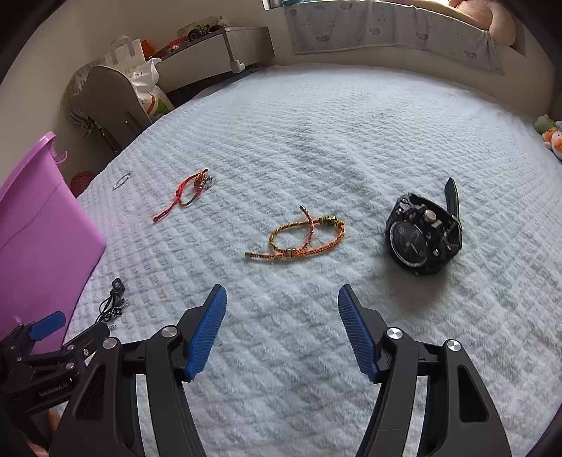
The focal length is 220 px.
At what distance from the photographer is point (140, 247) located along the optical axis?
0.220 m

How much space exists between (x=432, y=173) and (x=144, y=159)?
0.535m

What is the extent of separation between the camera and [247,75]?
775 millimetres

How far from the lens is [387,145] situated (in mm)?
257

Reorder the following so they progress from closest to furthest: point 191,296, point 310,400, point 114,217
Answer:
1. point 310,400
2. point 191,296
3. point 114,217

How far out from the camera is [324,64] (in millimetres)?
762

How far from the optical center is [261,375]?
12.3cm

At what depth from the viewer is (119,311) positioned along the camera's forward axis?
0.169 m

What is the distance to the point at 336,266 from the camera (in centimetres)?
16.4

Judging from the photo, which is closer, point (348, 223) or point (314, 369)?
point (314, 369)

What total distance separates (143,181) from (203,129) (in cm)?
17.7

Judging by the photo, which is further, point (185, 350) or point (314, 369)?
point (314, 369)

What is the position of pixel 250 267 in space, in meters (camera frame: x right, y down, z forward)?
(-0.026, 0.023, 0.177)

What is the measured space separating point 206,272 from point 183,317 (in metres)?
0.099

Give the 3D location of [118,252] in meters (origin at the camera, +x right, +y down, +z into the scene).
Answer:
(-0.217, 0.016, 0.225)

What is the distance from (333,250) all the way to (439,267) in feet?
0.291

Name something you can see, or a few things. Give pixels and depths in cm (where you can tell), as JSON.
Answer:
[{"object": "red cord bracelet", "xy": [185, 197]}, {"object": "orange braided bracelet", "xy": [299, 238]}, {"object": "black watch", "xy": [422, 235], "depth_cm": 12.9}, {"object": "purple bin", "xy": [38, 224]}]

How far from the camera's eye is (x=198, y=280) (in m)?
0.179
